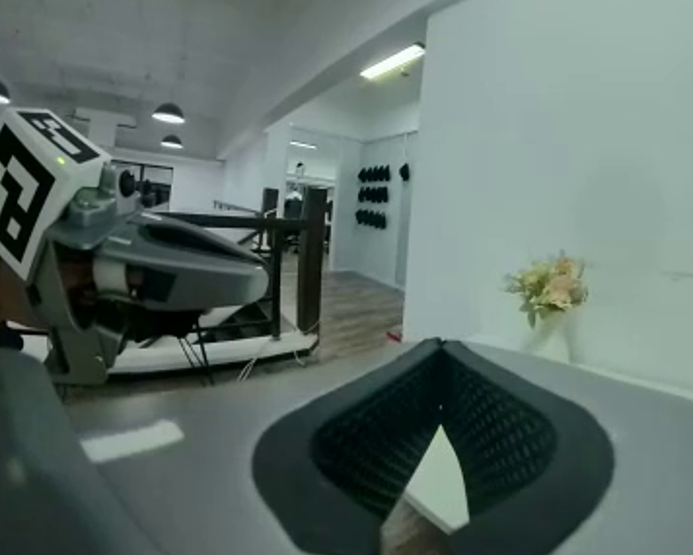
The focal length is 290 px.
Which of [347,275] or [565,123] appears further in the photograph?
[347,275]

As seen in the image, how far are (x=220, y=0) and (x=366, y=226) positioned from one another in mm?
3888

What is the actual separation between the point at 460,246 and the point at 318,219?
1.460m

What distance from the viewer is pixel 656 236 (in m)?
0.441

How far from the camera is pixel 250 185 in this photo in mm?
4949

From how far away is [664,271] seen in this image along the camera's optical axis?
0.438 metres

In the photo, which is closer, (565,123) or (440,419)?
(440,419)

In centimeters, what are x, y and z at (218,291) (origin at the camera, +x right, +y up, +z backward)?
(-7.9, -1.0, -19.1)

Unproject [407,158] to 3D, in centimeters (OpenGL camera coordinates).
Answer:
(81.2, 166.4, -387.7)

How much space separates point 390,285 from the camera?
4.488 m

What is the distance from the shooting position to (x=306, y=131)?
4.635m

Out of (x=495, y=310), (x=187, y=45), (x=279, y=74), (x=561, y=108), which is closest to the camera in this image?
(x=561, y=108)

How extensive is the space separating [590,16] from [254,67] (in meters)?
5.132

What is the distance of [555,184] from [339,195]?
4.568 metres

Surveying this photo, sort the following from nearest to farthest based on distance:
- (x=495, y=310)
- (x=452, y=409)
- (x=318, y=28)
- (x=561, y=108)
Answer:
(x=452, y=409) → (x=561, y=108) → (x=495, y=310) → (x=318, y=28)

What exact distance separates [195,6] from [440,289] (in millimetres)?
4590

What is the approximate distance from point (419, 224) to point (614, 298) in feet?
2.516

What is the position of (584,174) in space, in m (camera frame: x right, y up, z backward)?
(0.620, 0.250, -0.571)

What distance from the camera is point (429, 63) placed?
1021 mm

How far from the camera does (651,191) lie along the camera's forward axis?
432 millimetres

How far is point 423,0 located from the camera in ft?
3.095

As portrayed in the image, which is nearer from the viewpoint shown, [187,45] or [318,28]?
[318,28]

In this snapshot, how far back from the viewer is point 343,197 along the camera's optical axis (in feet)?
16.564
